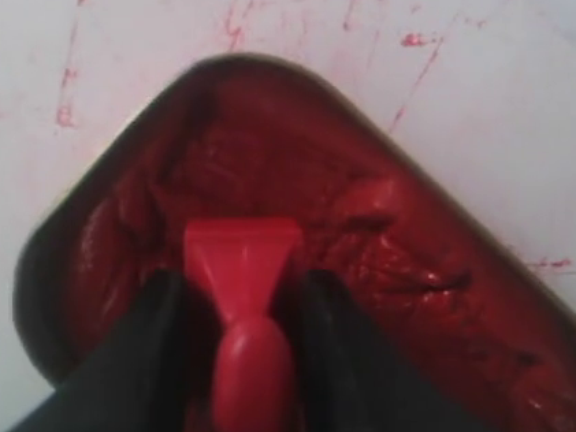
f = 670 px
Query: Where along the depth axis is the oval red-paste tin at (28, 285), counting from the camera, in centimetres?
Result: approx. 13.8 centimetres
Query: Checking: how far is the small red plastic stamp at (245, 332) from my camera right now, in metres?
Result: approx. 0.097 metres
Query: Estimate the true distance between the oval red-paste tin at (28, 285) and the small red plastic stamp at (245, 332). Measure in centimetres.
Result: approx. 6.3 centimetres
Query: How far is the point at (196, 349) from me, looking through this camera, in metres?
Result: approx. 0.114 metres
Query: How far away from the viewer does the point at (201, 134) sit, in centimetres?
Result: approx. 14.3 centimetres
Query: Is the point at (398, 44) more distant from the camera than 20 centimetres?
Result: nope
